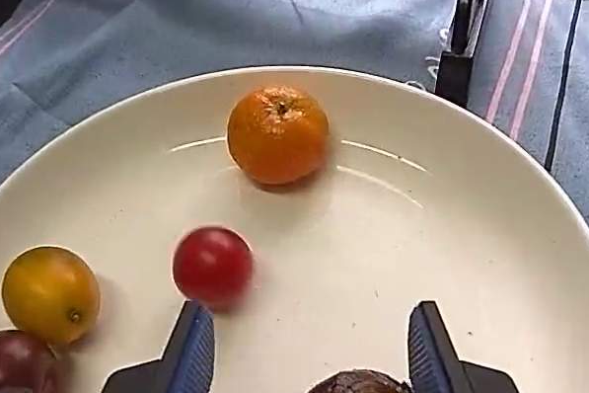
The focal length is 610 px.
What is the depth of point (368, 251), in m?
0.240
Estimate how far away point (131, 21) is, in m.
0.364
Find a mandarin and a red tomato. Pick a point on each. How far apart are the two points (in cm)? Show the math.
Mandarin: at (277, 132), depth ≈ 24.8 cm
Red tomato: at (213, 266), depth ≈ 21.5 cm
Offset in the image plane ≈ 5.4 cm
Depth offset = 24.8 - 21.5 = 3.3 cm
Total distance = sqrt(offset in the image plane^2 + depth offset^2) = sqrt(5.4^2 + 3.3^2) = 6.3 cm
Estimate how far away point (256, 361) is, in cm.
21.2
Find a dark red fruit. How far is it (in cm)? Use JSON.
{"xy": [11, 369], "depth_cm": 17.5}
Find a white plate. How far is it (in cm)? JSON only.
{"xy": [547, 244], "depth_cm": 21.2}
